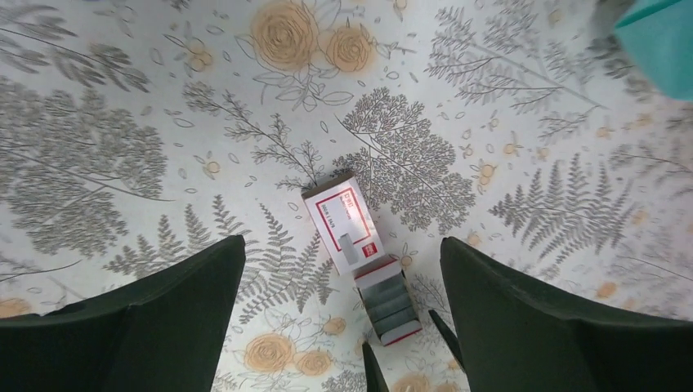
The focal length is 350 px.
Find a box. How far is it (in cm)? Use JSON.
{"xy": [335, 203], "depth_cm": 24.1}
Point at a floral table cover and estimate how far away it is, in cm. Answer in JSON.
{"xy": [189, 106], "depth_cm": 21.1}
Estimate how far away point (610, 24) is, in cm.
25.8
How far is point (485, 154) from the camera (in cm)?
27.0
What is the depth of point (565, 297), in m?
0.085
